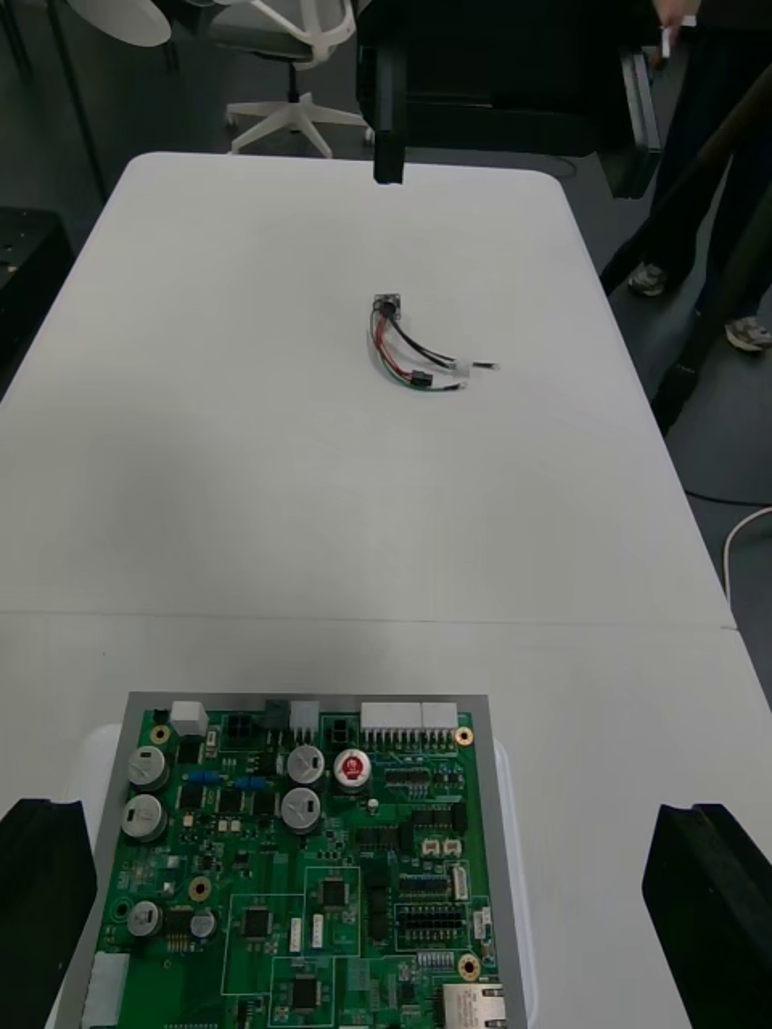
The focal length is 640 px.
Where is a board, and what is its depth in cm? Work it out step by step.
Position in the image: (240, 891)
Edges: (113, 865), (486, 865)
Size in the image = 486 − 113 = 373 px
True size ≈ 16.9 cm
Distance from the camera = focal length × true size / size in the image = 640 × 16.9 / 373 = 29.0 cm
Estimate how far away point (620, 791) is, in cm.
45.6
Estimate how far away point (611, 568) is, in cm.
58.1
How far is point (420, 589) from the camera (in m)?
0.56
